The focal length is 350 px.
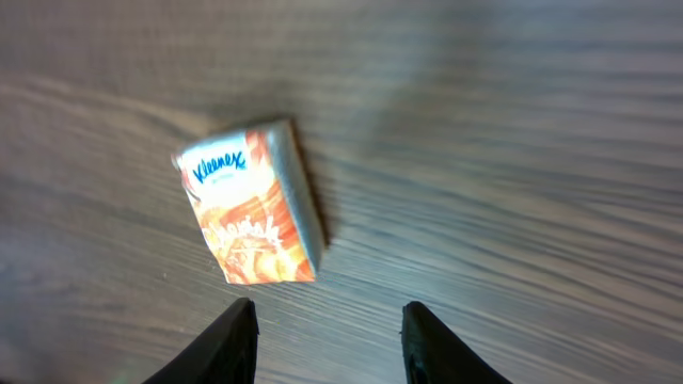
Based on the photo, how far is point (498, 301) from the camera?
0.567ft

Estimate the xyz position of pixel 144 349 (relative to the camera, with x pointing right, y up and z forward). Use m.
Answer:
(-0.159, -0.130, 0.282)

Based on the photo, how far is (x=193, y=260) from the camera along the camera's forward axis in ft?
0.727

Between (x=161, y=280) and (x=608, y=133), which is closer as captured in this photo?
(x=608, y=133)

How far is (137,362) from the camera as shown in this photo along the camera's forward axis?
293mm

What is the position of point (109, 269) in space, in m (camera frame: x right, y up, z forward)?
(-0.167, -0.057, 0.251)

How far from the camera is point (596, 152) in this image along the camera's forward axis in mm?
135

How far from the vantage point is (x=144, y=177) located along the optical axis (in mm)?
204

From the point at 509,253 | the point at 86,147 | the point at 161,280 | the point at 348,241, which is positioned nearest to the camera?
the point at 509,253

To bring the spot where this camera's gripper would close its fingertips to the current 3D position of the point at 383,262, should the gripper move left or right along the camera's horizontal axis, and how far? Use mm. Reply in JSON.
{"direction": "right", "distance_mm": 24}

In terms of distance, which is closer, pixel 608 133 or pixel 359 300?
pixel 608 133

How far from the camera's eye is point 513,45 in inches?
5.04

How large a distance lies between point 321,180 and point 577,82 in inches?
4.45

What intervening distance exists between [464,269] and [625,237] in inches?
2.65

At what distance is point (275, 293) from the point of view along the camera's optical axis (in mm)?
213

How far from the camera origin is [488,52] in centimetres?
13.1

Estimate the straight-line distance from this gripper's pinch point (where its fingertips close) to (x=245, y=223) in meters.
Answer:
0.078

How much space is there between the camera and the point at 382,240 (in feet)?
0.582

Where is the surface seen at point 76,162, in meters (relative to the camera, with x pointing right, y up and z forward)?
(-0.164, 0.018, 0.215)

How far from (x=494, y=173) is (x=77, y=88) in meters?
0.223

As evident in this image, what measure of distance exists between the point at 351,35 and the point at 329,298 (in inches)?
5.55

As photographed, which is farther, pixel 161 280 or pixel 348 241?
pixel 161 280

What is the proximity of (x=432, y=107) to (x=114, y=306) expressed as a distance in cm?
27.7

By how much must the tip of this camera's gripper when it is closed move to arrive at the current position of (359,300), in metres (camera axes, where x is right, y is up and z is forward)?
(0.012, -0.028, 0.103)

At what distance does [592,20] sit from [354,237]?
131 mm

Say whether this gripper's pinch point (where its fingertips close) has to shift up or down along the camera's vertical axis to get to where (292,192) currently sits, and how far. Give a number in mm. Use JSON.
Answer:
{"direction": "up", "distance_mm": 34}

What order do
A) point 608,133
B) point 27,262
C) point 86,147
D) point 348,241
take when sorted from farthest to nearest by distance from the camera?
1. point 27,262
2. point 86,147
3. point 348,241
4. point 608,133
